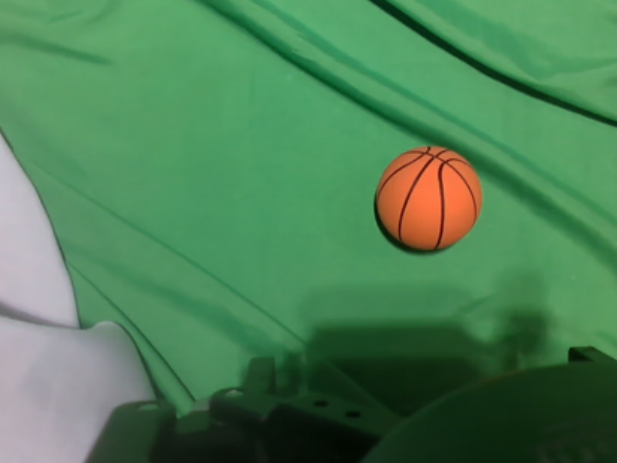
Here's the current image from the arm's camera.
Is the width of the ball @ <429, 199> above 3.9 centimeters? Yes
